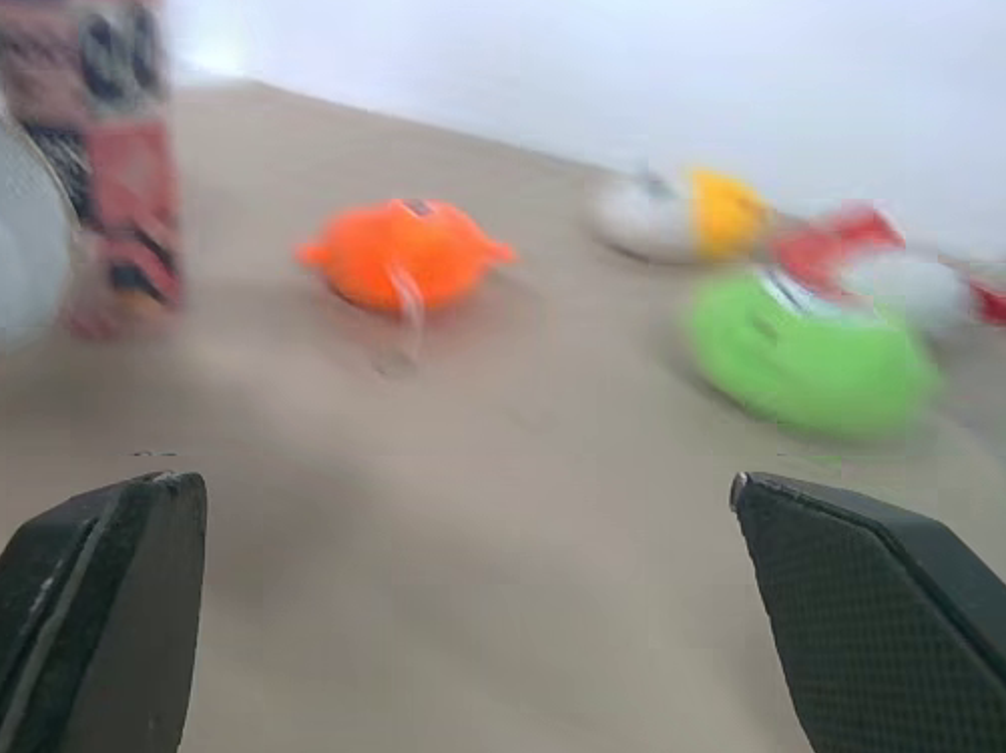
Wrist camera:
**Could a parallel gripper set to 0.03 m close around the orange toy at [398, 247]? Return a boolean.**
False

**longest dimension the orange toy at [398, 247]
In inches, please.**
Approximately 4.4 in.

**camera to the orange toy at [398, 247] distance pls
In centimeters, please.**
Approximately 38.4 cm.

